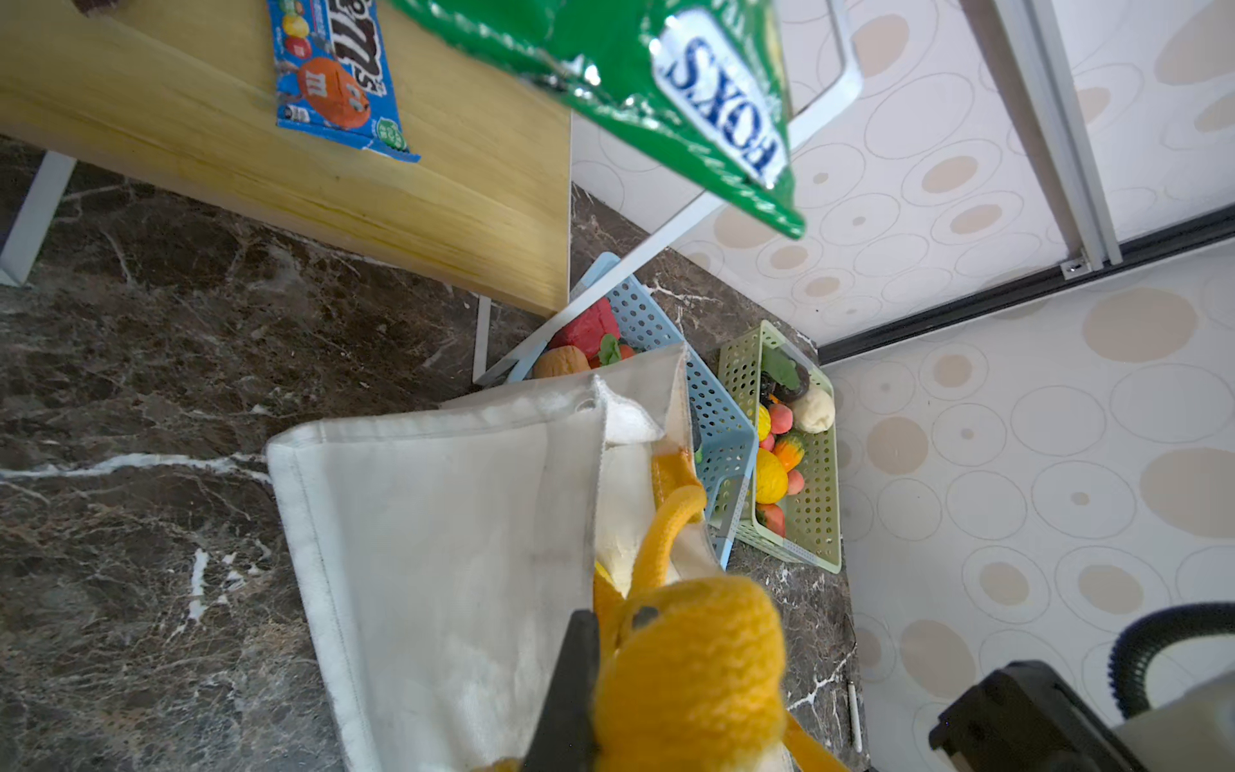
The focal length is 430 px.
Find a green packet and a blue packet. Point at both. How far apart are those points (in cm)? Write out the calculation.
Green packet: at (671, 71), depth ≈ 8.6 cm
Blue packet: at (336, 92), depth ≈ 21.5 cm
Gap across the image ≈ 16.9 cm
Depth gap = 21.5 - 8.6 = 12.9 cm
Straight-line distance = sqrt(gap across the image^2 + depth gap^2) = sqrt(16.9^2 + 12.9^2) = 21.3 cm
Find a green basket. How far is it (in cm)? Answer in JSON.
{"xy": [812, 510], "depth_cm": 66.9}
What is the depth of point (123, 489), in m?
0.261
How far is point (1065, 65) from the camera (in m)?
0.402
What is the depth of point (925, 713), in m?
0.709
